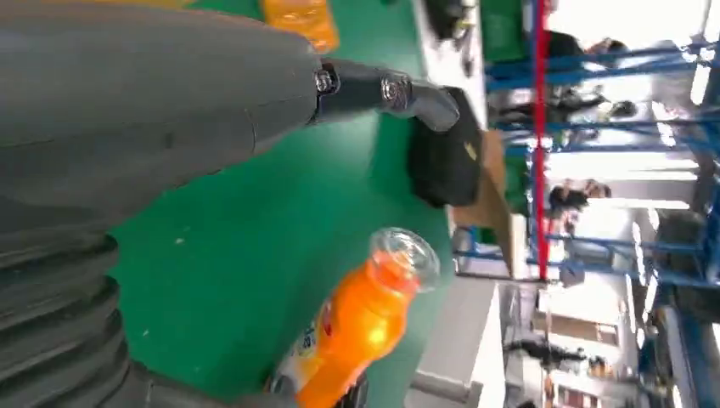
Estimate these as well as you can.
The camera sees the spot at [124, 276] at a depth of 11.9 in.
